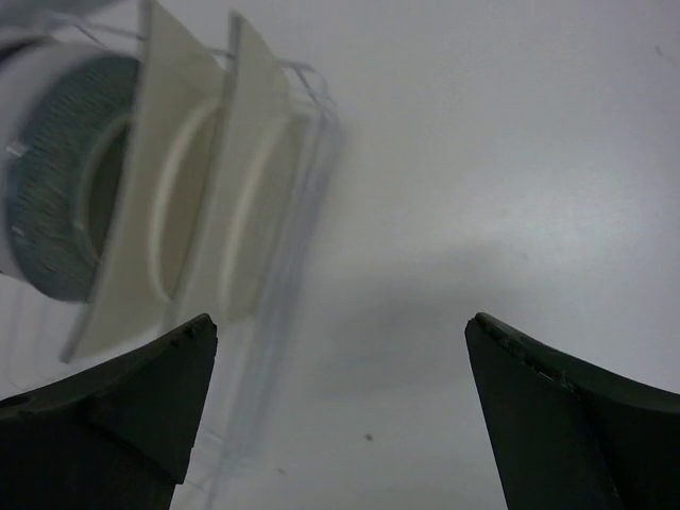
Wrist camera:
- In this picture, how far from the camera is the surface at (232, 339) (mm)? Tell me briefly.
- Close to 463mm.
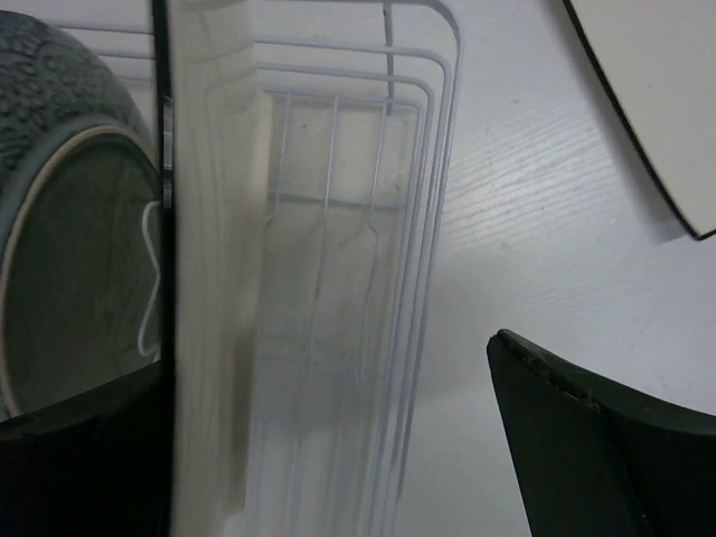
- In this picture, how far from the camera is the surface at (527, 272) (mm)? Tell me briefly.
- Close to 283mm.
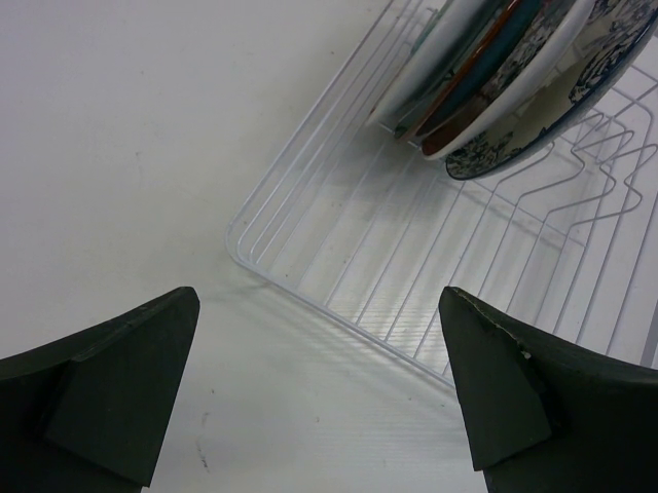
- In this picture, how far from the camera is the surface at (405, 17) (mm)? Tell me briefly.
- Close to 455mm.
